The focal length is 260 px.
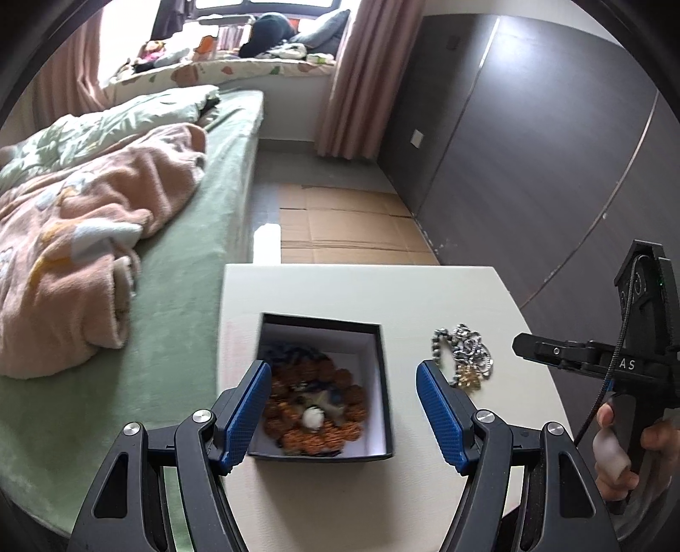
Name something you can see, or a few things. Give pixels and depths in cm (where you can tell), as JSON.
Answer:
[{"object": "bench", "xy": [361, 289], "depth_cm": 32.5}, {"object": "brown bracelet", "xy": [317, 408]}]

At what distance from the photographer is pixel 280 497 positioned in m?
0.163

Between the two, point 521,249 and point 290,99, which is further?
point 290,99

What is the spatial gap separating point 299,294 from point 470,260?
83.2cm

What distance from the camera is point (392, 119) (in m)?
1.399

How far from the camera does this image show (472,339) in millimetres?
309

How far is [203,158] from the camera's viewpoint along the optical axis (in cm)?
43.8

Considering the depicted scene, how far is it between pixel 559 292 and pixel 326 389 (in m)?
0.706

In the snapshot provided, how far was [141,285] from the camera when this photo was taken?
9.89 inches

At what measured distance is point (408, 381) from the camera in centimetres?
26.0

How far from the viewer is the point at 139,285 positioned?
250 millimetres

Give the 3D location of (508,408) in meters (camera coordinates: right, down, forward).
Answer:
(0.207, 0.141, 0.254)

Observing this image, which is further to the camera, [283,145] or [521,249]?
[283,145]

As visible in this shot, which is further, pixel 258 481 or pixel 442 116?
pixel 442 116

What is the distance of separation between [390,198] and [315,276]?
1218 millimetres

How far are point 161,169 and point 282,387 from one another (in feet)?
1.272

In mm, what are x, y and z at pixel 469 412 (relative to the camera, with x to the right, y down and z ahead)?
(44, 40, 76)

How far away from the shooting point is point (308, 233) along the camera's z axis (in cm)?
105.2
